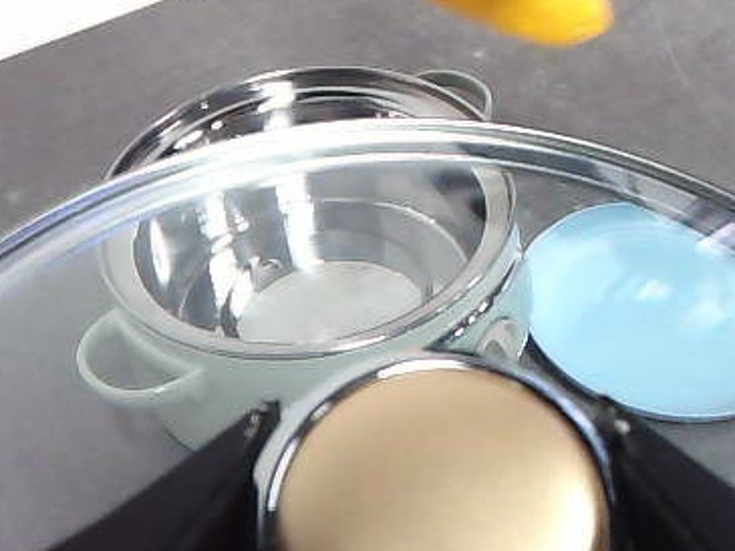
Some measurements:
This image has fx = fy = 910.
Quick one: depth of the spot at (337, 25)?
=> 87.4 cm
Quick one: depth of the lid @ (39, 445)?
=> 57.8 cm
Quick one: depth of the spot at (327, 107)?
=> 59.1 cm
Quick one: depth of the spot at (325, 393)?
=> 10.9 cm
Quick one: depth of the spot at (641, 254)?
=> 63.1 cm
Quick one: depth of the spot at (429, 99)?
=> 57.7 cm
